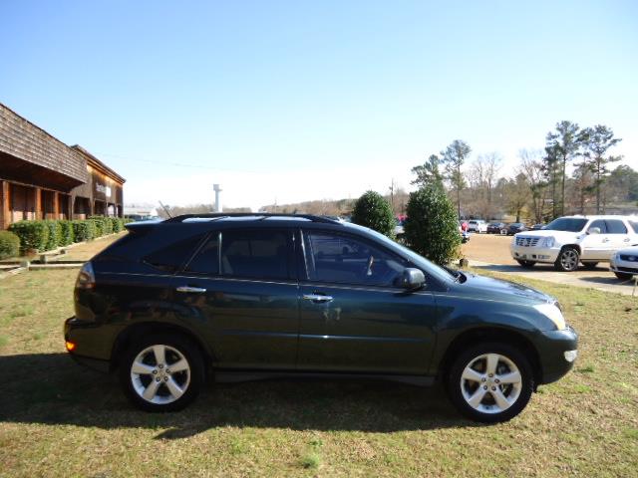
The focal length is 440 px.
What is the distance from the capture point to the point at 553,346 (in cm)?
367

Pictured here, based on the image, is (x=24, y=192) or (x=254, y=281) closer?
(x=254, y=281)

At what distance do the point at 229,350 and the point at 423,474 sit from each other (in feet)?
5.69

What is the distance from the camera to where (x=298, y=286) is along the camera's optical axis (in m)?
3.67

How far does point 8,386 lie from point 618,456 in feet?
17.0

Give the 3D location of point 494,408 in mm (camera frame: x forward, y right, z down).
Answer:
(3656, 1453, 1404)

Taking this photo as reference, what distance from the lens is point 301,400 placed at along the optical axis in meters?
4.00

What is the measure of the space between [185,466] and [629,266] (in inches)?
509

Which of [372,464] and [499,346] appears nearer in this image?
[372,464]

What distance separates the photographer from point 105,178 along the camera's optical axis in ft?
128

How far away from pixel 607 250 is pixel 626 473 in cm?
1327

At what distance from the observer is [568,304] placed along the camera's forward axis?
8.39 meters

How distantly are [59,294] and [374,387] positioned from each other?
279 inches

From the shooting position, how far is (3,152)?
14070 millimetres

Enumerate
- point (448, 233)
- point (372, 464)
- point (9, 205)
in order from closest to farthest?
point (372, 464) < point (448, 233) < point (9, 205)

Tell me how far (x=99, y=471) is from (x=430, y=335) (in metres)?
2.56

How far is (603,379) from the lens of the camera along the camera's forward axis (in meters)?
4.64

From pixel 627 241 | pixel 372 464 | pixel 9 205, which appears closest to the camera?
pixel 372 464

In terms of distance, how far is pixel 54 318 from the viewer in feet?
22.2

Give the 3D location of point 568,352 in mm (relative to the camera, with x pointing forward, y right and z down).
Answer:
(3713, 2095, 949)

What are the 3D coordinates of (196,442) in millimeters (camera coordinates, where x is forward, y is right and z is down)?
(3244, -895, 1494)

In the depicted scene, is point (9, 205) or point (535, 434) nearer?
point (535, 434)

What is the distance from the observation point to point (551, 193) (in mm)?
68438
